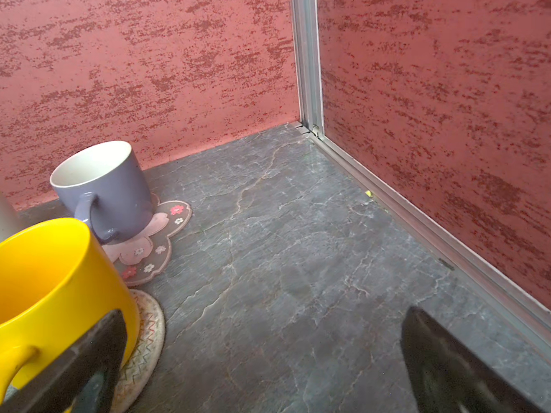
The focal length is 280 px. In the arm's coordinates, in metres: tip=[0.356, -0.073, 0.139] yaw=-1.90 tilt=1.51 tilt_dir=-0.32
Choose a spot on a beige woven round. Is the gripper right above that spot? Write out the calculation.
Beige woven round: at (145, 339)
Going straight down, the gripper lands: below the image
Gap right in the image ≈ -0.115 m
Gap up in the image ≈ 0.076 m
Image right, in the arm's axes = (cos(yaw), sin(yaw)) = (cos(-1.90), sin(-1.90)) = (-0.323, -0.946)
Image up, in the arm's axes = (-sin(yaw), cos(yaw)) = (0.946, -0.323)
Move = gap right · image right + gap up · image up = -0.115 · (-0.323, -0.946) + 0.076 · (0.946, -0.323) = (0.109, 0.084) m
Target = tip + move = (0.356, -0.073) + (0.109, 0.084) = (0.465, 0.011) m
Length of the move = √(0.109² + 0.084²) = 0.138 m
Lined up (within 0.02 m)? 0.138 ≥ 0.02, so no
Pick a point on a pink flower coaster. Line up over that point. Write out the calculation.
Pink flower coaster: at (149, 243)
Going straight down, the gripper lands: below the image
Gap right in the image ≈ -0.148 m
Gap up in the image ≈ 0.183 m
Image right, in the arm's axes = (cos(yaw), sin(yaw)) = (cos(-1.90), sin(-1.90)) = (-0.323, -0.946)
Image up, in the arm's axes = (-sin(yaw), cos(yaw)) = (0.946, -0.323)
Move = gap right · image right + gap up · image up = -0.148 · (-0.323, -0.946) + 0.183 · (0.946, -0.323) = (0.221, 0.081) m
Target = tip + move = (0.356, -0.073) + (0.221, 0.081) = (0.577, 0.008) m
Length of the move = √(0.221² + 0.081²) = 0.235 m
Lined up to begin with (within 0.02 m)? 0.235 ≥ 0.02, so no
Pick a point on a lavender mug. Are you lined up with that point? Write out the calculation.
Lavender mug: at (110, 191)
Going straight down, the gripper lands: below the image
Gap right in the image ≈ -0.164 m
Gap up in the image ≈ 0.187 m
Image right, in the arm's axes = (cos(yaw), sin(yaw)) = (cos(-1.90), sin(-1.90)) = (-0.323, -0.946)
Image up, in the arm's axes = (-sin(yaw), cos(yaw)) = (0.946, -0.323)
Move = gap right · image right + gap up · image up = -0.164 · (-0.323, -0.946) + 0.187 · (0.946, -0.323) = (0.230, 0.095) m
Target = tip + move = (0.356, -0.073) + (0.230, 0.095) = (0.586, 0.022) m
Length of the move = √(0.230² + 0.095²) = 0.249 m
Lined up (within 0.02 m)? 0.249 ≥ 0.02, so no
